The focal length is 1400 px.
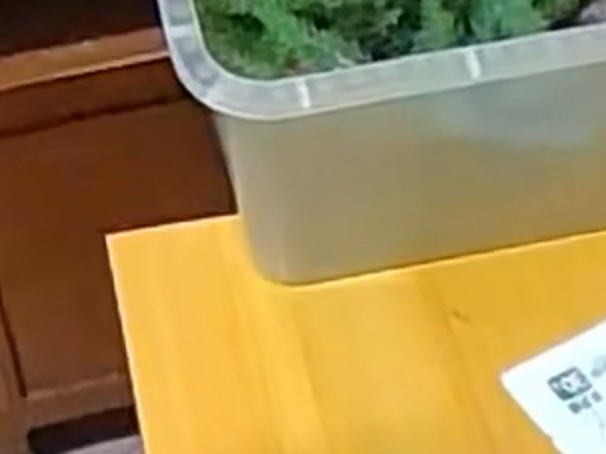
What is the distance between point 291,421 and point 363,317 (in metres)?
0.049

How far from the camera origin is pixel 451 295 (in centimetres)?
48.8

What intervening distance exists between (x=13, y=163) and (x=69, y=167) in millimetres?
31

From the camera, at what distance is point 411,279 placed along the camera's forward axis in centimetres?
49.2

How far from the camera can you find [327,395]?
1.510 ft

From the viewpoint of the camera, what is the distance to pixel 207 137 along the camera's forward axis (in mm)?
773

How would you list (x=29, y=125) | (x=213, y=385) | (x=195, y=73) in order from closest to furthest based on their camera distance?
(x=195, y=73)
(x=213, y=385)
(x=29, y=125)

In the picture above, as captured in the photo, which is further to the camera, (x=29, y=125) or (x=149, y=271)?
(x=29, y=125)

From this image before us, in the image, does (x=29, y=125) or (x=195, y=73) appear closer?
(x=195, y=73)

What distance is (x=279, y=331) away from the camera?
47.6 cm

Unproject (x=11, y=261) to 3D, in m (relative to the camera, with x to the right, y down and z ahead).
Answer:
(-0.171, 0.020, 0.816)

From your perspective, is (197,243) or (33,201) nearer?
(197,243)

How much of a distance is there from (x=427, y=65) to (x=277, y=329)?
0.141 metres

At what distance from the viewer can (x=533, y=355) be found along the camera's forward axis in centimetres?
46.9

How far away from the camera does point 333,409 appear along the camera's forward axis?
45.7cm

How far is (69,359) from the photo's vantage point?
2.945 feet

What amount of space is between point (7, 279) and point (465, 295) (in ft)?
1.345

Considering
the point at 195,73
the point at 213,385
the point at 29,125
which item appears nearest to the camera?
the point at 195,73

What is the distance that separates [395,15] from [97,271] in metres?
0.433

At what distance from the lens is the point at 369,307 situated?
483 mm

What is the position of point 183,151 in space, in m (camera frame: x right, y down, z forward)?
(-0.067, -0.042, 0.779)

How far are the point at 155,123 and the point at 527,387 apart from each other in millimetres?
357

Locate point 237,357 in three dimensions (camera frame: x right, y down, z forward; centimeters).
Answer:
(-2.2, 4.3, 46.7)
